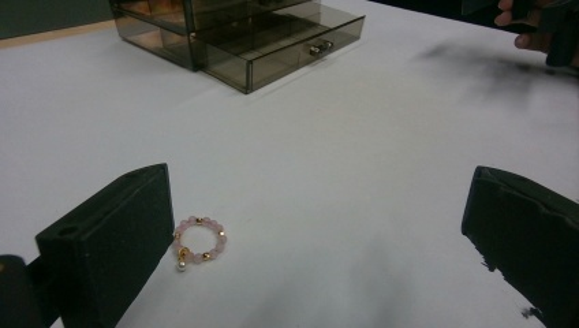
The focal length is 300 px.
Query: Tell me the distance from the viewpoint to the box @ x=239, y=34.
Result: 32.2 cm
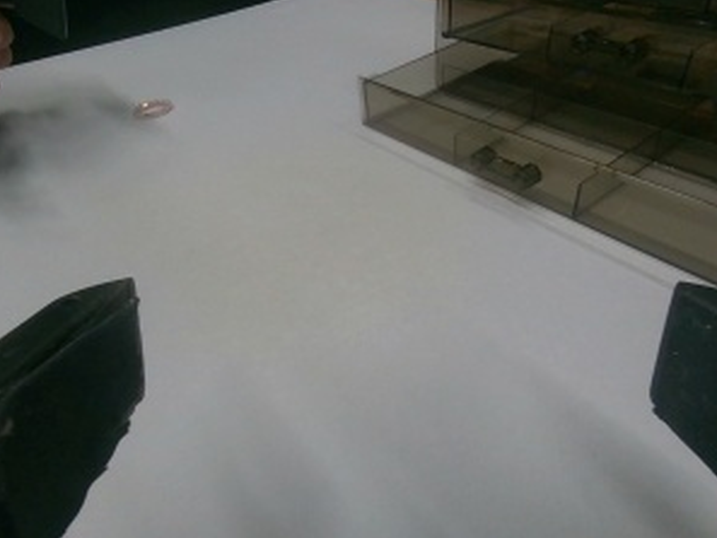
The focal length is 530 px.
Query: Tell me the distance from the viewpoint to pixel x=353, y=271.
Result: 22.2 cm
